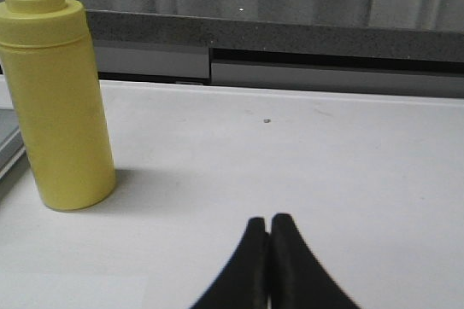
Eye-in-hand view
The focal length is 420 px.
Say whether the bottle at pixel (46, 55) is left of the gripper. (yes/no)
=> yes
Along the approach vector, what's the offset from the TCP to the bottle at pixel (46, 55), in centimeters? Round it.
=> Roughly 19 cm.
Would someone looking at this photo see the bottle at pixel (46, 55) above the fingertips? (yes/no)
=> Yes.
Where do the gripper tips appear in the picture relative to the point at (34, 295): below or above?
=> Above.
